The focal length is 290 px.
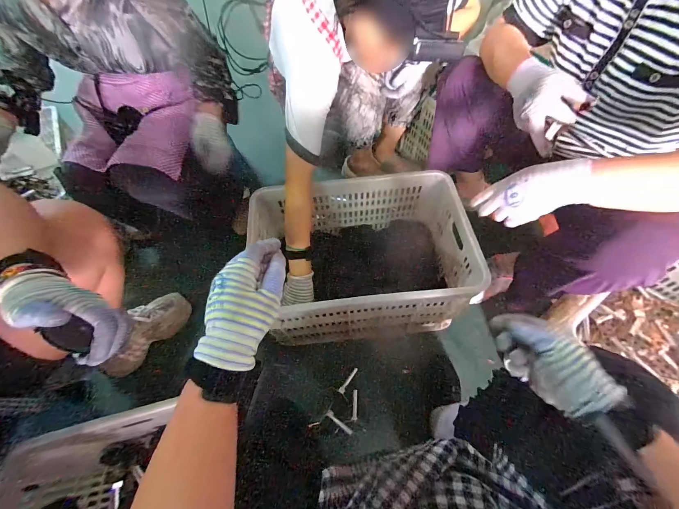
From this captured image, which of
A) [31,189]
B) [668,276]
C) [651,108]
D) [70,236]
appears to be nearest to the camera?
[70,236]

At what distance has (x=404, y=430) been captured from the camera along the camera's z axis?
71.3 cm

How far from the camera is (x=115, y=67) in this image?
0.721m

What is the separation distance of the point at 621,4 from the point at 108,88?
115.4 cm

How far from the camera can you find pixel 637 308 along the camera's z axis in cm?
83.3

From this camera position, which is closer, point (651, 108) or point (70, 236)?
point (70, 236)

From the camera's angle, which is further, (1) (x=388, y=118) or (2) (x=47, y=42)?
(1) (x=388, y=118)

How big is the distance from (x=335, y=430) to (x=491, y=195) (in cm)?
65.0

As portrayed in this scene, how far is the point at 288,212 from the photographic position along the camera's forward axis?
0.737 metres

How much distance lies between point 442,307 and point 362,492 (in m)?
0.423

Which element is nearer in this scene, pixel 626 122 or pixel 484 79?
pixel 626 122

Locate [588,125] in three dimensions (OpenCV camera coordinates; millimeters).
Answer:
(550, -285, 641)

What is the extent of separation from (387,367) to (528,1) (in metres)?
0.951

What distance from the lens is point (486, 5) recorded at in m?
1.262

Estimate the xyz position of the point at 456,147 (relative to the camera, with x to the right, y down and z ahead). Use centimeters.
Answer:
(33.8, -30.8, 83.3)

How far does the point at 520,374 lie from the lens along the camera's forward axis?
40.8 cm

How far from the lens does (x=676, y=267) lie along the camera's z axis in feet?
2.711

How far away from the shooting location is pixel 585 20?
59.3cm

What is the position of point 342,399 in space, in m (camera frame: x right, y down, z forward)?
(0.008, 0.381, 0.761)

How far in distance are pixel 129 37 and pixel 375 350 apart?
0.996m

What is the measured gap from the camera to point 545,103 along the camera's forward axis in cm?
54.1

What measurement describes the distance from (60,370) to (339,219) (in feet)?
2.557

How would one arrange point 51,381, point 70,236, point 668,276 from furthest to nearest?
1. point 668,276
2. point 51,381
3. point 70,236
